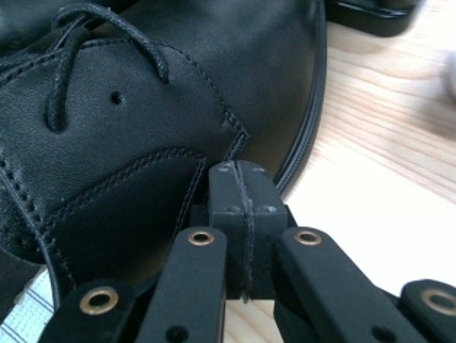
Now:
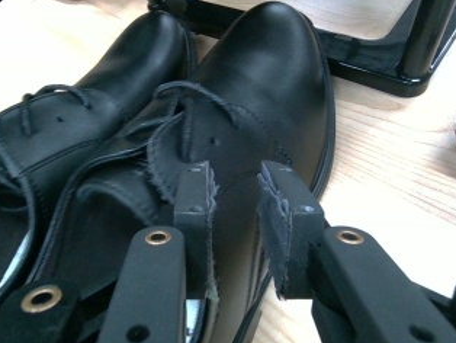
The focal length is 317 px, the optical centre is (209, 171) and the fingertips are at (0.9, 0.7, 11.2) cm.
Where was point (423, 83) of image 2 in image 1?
[405, 18]
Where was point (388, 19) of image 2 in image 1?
out of view
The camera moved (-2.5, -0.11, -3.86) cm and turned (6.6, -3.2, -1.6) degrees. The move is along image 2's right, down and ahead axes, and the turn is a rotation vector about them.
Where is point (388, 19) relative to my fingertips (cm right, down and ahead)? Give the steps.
Match in image 1: out of view, so can't triangulate
Estimated depth ~ 24.5 cm
Right of the camera ~ 14.0 cm
Down from the camera ~ -11.9 cm
From the fingertips = (right, down, depth) - fingertips = (14.0, -11.9, 24.5) - (0.9, 0.7, 11.2) = (13.1, -12.6, 13.3) cm
Between the fingers? no
